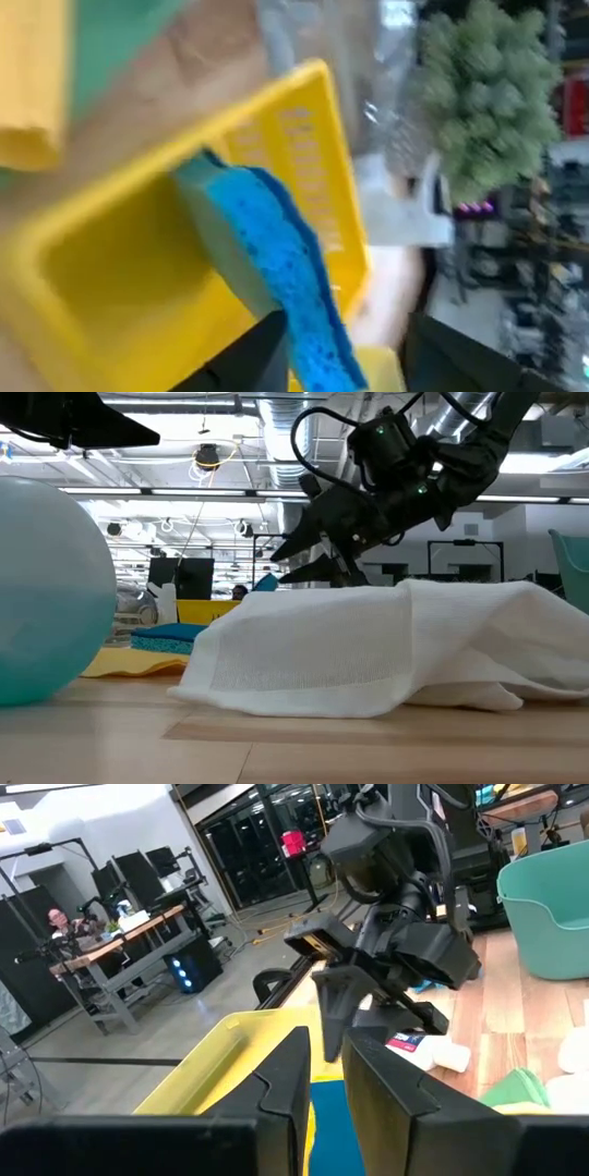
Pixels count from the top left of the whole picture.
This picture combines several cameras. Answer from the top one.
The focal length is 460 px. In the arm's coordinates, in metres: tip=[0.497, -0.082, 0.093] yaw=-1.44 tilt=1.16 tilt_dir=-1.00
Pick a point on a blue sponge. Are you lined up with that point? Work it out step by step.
Blue sponge: pixel (278, 285)
Going straight down, the gripper lands at: (74, 313)
Error right in the picture ≈ 0.003 m
Error up in the picture ≈ 0.011 m
Picture right, in the arm's axes = (cos(yaw), sin(yaw)) = (cos(-1.44), sin(-1.44)) = (0.130, -0.991)
Picture up, in the arm's axes = (-sin(yaw), cos(yaw)) = (0.991, 0.130)
Move = error right × picture right + error up × picture up = 0.003 × (0.130, -0.991) + 0.011 × (0.991, 0.130) = (0.011, -0.002) m
Goal = tip + move = (0.497, -0.082) + (0.011, -0.002) = (0.508, -0.084) m
Length of the move = √(0.011² + (-0.002)²) = 0.011 m
Lined up (within 0.02 m)? 0.011 < 0.02, so yes
